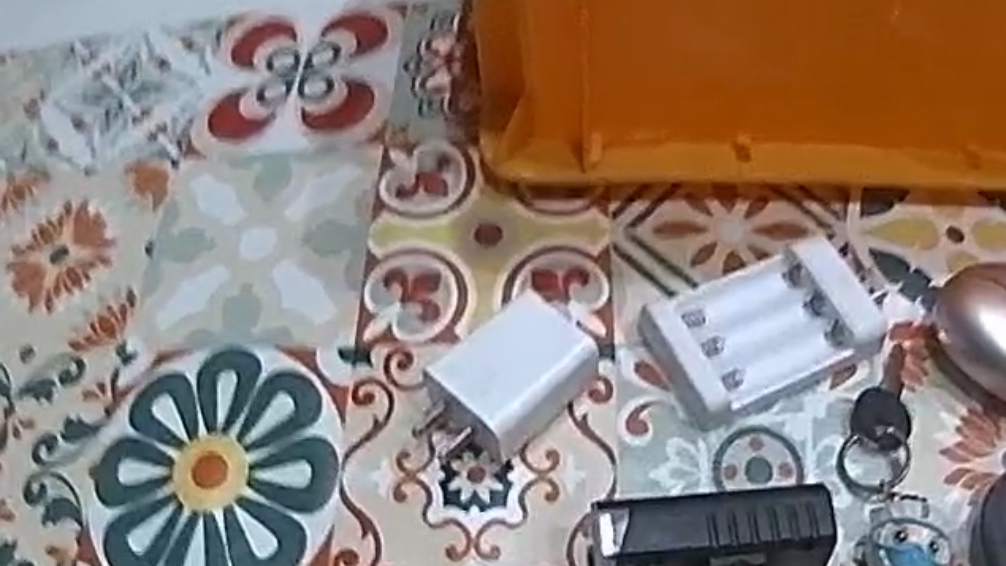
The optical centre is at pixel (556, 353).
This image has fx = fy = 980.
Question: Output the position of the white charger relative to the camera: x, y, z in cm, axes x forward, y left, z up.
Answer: (30.7, 1.5, -0.6)

